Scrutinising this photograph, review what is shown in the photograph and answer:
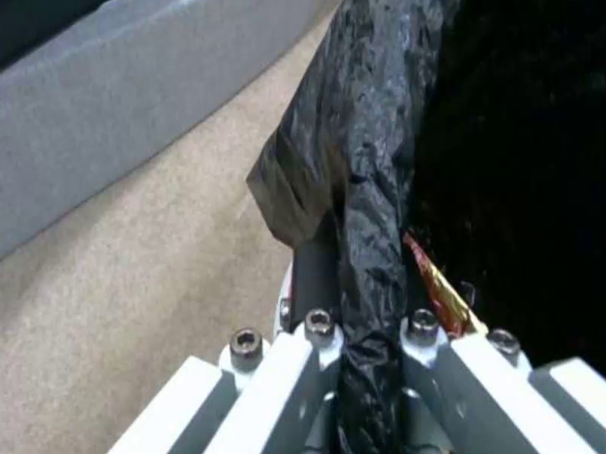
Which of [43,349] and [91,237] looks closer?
[43,349]

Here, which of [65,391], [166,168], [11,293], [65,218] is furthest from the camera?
[166,168]

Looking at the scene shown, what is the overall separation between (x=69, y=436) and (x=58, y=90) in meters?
0.299

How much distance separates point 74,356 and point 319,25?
0.680m

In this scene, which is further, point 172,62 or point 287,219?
point 172,62

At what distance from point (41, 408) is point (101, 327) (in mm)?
86

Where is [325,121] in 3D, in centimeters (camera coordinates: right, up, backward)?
(0.8, 2.8, -12.8)

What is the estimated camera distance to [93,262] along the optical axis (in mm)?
501

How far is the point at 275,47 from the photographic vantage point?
0.723 m

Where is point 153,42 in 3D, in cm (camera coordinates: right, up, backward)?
(-20.4, 19.0, -50.7)

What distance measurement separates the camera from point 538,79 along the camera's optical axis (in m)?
0.196

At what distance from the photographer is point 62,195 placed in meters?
0.511

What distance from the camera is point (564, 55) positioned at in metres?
0.187

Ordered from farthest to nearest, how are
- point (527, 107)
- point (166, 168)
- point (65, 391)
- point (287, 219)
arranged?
point (166, 168)
point (65, 391)
point (527, 107)
point (287, 219)

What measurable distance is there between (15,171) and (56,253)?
0.095 meters

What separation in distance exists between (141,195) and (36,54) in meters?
0.189

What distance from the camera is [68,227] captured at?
0.525 m

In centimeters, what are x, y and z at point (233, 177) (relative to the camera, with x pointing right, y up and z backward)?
(-11.0, 6.0, -59.6)

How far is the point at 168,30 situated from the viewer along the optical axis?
1.698 ft

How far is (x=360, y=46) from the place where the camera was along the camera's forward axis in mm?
120

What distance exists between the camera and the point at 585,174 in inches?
8.09

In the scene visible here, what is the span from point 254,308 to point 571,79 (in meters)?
0.388
